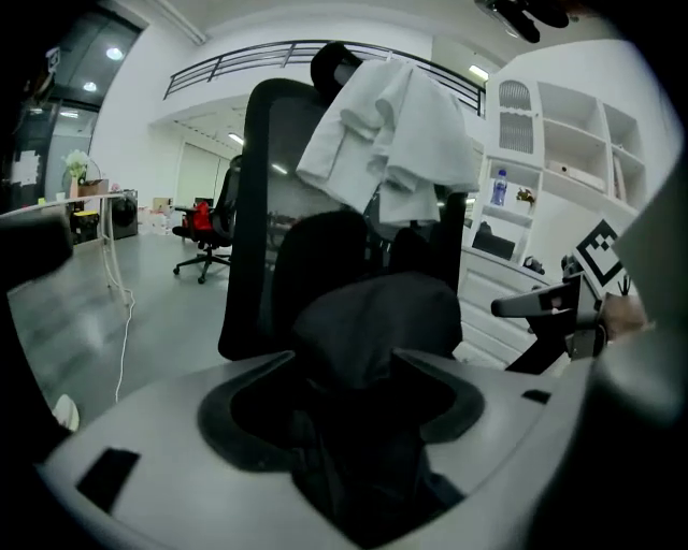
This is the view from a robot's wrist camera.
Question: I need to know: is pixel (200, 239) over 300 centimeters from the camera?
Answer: No.

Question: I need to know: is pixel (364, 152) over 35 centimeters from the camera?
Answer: No.

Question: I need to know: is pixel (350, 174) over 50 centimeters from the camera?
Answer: No.

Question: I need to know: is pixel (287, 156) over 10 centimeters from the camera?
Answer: Yes.

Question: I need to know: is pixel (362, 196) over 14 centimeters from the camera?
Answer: Yes.

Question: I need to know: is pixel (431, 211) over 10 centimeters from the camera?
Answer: Yes.

